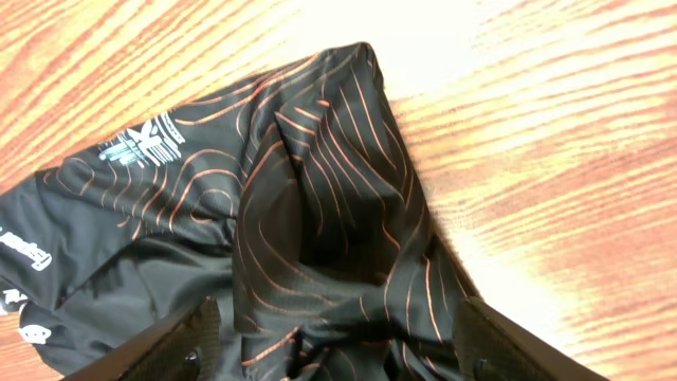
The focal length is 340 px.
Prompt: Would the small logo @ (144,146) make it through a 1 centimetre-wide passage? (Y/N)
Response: N

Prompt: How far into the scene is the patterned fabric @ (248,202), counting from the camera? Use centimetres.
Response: 20.2 centimetres

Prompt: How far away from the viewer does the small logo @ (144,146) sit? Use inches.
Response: 8.9 inches

